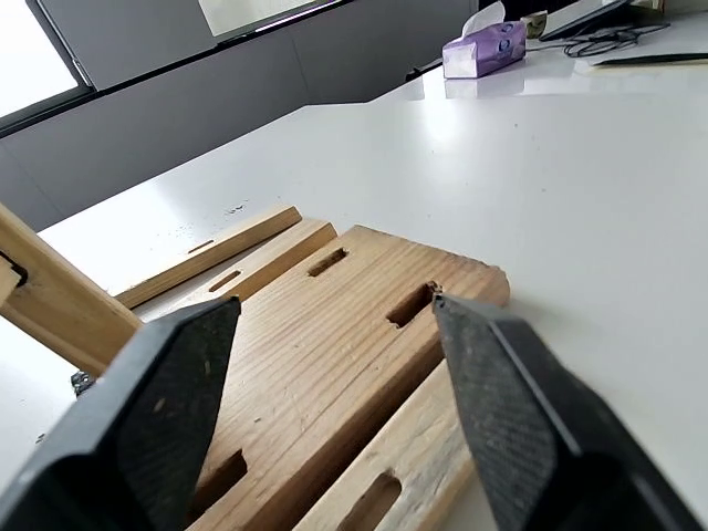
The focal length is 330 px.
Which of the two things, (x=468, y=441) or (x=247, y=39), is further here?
(x=247, y=39)

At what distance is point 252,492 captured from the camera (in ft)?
0.429

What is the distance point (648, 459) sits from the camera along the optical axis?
0.046 meters

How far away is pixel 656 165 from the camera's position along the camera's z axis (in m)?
0.255

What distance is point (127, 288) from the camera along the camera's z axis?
1.069ft

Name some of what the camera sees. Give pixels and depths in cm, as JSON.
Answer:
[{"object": "board", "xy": [332, 366], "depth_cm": 17.0}]

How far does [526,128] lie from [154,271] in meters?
0.431

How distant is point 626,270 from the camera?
0.189 meters

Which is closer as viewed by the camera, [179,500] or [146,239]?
[179,500]

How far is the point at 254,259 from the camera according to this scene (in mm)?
300

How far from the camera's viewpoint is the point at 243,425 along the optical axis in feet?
0.519

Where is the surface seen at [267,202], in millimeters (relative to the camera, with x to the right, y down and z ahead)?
(-104, -109, 453)

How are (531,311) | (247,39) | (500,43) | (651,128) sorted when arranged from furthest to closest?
(247,39) → (500,43) → (651,128) → (531,311)

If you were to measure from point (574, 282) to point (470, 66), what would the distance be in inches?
23.33

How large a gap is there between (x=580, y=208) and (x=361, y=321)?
18.6cm

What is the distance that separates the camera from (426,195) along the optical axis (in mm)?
332

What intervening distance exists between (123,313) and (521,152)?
14.43 inches

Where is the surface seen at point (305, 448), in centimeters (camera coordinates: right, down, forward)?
(-1.6, 6.8, 13.9)
